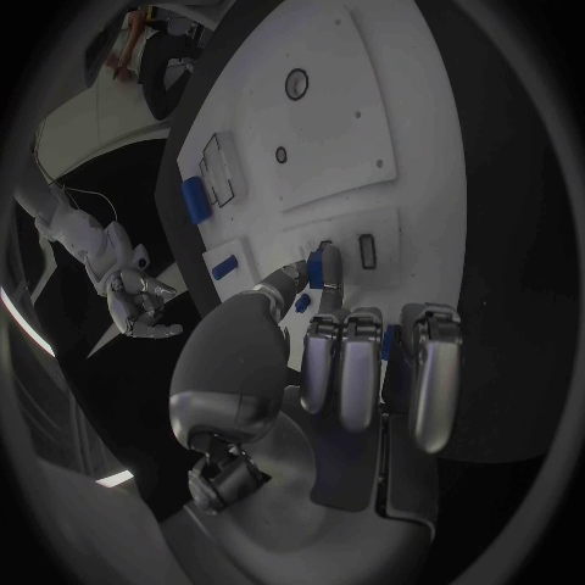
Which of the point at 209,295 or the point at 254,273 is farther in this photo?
the point at 209,295

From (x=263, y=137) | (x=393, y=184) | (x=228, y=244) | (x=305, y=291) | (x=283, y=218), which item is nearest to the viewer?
(x=393, y=184)

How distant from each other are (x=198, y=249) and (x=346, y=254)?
35.8cm

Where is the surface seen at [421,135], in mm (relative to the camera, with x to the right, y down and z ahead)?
(82, -83, 71)

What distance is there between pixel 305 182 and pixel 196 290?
49.9cm

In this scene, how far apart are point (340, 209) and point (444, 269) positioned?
0.309ft

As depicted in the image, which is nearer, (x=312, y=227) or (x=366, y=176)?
(x=366, y=176)

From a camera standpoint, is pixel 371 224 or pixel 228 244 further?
pixel 228 244

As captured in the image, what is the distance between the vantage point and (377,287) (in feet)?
0.437

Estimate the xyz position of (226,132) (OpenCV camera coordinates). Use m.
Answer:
(-0.081, -0.151, 0.148)

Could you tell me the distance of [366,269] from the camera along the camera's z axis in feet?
0.436

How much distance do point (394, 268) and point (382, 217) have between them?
0.034m

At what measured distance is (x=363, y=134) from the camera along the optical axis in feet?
0.284

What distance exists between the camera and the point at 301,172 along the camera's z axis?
12.6 centimetres

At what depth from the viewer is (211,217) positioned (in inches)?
9.82

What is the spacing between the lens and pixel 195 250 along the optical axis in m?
0.366

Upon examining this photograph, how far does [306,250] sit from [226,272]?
0.126 meters

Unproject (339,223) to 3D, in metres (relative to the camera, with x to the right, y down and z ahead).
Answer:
(0.036, -0.046, 0.128)

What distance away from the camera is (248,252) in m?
0.222

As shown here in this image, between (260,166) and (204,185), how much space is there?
0.128 meters

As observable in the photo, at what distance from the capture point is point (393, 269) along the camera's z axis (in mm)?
118

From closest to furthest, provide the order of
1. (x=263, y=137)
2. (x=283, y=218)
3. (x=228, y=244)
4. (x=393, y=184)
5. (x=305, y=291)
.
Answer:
(x=393, y=184) < (x=263, y=137) < (x=283, y=218) < (x=305, y=291) < (x=228, y=244)

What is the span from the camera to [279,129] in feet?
0.383
